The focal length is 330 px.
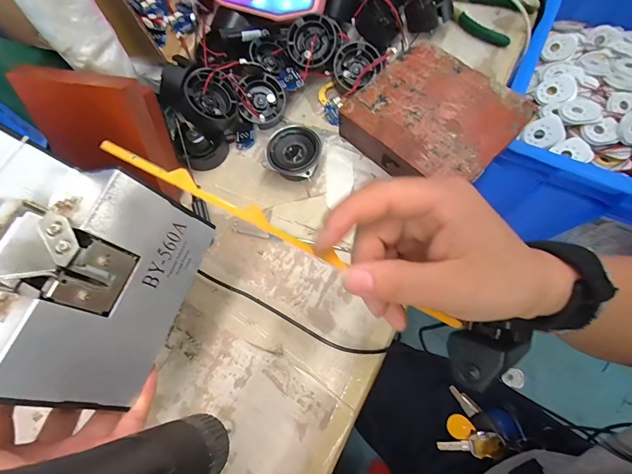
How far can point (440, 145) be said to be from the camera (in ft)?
1.001

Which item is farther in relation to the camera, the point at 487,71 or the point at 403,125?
the point at 487,71

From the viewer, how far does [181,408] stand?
27.8 cm

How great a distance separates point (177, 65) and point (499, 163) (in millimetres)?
389

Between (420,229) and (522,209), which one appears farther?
(522,209)

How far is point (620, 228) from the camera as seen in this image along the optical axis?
0.421 meters

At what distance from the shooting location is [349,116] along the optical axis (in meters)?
0.331

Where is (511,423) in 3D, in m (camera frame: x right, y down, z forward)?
(0.235, 0.224, 0.393)

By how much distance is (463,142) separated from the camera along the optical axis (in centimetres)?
30.3

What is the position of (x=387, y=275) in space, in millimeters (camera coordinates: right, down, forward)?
(32, 17, 146)

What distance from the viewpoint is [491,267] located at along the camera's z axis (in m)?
0.142

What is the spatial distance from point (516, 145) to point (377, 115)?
169mm

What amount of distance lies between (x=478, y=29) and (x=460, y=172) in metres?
0.239

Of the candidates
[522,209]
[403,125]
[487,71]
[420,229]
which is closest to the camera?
[420,229]

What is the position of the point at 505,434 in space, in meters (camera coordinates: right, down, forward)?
(0.222, 0.231, 0.384)

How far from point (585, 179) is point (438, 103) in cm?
19.2

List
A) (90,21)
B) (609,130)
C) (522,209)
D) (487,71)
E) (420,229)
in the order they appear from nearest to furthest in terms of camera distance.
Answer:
(420,229)
(90,21)
(487,71)
(522,209)
(609,130)

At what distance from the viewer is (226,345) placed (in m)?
0.295

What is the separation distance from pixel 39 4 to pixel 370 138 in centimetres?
26.9

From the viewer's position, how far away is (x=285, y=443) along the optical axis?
0.265 metres

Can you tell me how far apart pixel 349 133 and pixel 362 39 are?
0.148m

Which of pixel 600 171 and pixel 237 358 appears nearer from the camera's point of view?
pixel 237 358

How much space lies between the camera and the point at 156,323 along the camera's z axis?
205 millimetres
